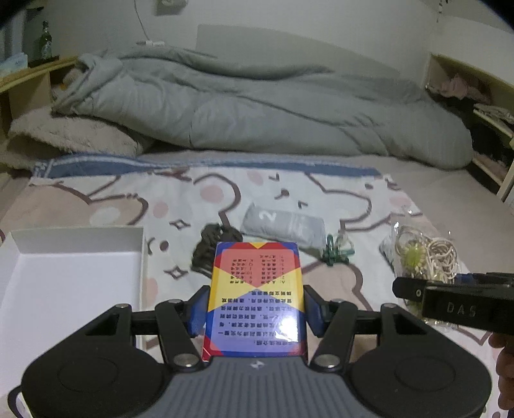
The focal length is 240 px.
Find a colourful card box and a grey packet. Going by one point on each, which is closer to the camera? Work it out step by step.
Colourful card box: pixel (256, 314), depth ~ 13.1 cm
Grey packet: pixel (277, 225), depth ~ 39.7 cm
Compare the depths: 13.1 < 39.7
Answer: colourful card box
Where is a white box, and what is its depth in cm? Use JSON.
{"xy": [59, 276], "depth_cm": 27.2}
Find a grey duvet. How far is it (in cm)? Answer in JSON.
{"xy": [188, 99], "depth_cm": 58.8}
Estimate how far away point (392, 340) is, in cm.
6.4
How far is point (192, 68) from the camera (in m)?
0.70
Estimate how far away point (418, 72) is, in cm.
101.8
